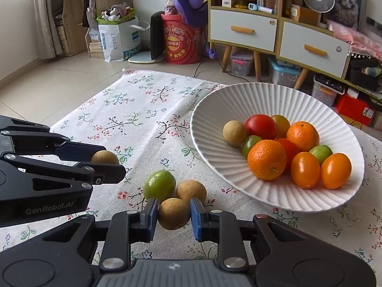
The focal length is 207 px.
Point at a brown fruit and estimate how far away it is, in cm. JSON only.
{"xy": [191, 191], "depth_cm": 17.8}
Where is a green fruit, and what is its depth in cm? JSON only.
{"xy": [159, 184], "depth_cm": 18.5}
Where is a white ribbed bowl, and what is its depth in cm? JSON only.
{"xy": [233, 99], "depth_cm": 25.8}
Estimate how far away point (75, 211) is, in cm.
11.4
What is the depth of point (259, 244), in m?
0.08
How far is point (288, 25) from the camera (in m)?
0.72
